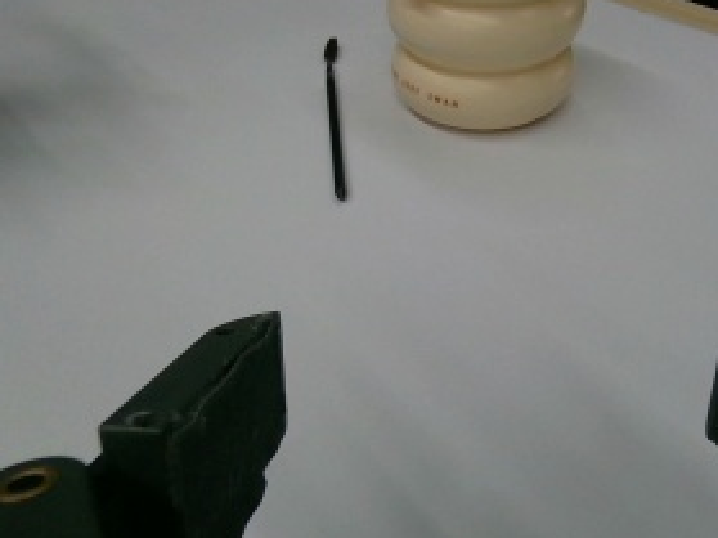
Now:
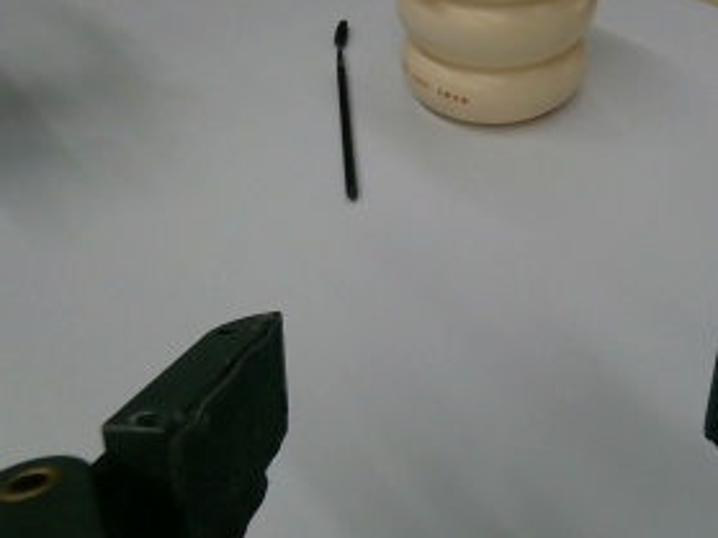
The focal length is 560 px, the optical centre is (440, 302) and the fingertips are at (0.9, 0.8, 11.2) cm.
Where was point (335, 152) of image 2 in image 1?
[324, 157]
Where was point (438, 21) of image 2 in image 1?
[428, 24]
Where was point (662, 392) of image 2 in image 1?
[659, 399]
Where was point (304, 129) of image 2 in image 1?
[293, 136]
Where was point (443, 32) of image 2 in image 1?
[434, 34]
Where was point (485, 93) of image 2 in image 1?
[475, 98]
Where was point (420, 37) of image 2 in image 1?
[411, 42]
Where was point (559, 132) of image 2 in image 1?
[550, 139]
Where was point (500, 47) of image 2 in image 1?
[490, 50]
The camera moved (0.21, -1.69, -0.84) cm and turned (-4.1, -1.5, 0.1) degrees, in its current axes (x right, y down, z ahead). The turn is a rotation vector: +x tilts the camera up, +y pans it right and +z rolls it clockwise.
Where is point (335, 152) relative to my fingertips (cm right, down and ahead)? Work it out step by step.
Same point in image 1: (324, 157)
Lens distortion: small
Corrected for the turn = (324, 157) rotated by (4.1, 1.5, -0.1) degrees = (337, 114)
Shift in y = 114 − 152 = -38 px
Pixels from centre = 114 − 302 = -188 px
Depth = (focal length × move down − pixels from centre × move ahead) ÷ shift = (560 × (-1.69) − (-188) × (-0.84)) ÷ (-38) = (-946.4 − 157.92) ÷ (-38) = -1104.32 ÷ (-38) = 29.1 cm
Right of the camera = (x − centre x) × depth ÷ focal length = (335 − 440) × 29.1 ÷ 560 = -5.5 cm
Down from the camera = (y − centre y) × depth ÷ focal length = (152 − 302) × 29.1 ÷ 560 = -7.8 cm
From the fingertips = (right, down, depth) − fingertips = (-5.5, -7.8, 29.1) − (0.9, 0.8, 11.2) = (-6.4, -8.6, 17.9) cm
Would closing now pinch that exact spot? no
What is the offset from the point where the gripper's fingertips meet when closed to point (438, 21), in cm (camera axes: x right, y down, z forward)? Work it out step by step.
Same point in image 1: (428, 24)
Lens distortion: small
Corrected for the turn = (428, 24) rotated by (4.1, 1.5, -0.1) degrees = (442, -28)
Shift in y = -28 − 21 = -49 px
Pixels from centre = -28 − 302 = -330 px
Depth = (focal length × move down − pixels from centre × move ahead) ÷ shift = (560 × (-1.69) − (-330) × (-0.84)) ÷ (-49) = (-946.4 − 277.2) ÷ (-49) = -1223.6 ÷ (-49) = 25.0 cm
Right of the camera = (x − centre x) × depth ÷ focal length = (438 − 440) × 25.0 ÷ 560 = -0.1 cm
Down from the camera = (y − centre y) × depth ÷ focal length = (21 − 302) × 25.0 ÷ 560 = -12.5 cm
From the fingertips = (right, down, depth) − fingertips = (-0.1, -12.5, 25.0) − (0.9, 0.8, 11.2) = (-1.0, -13.3, 13.8) cm
Would closing now pinch that exact spot? no
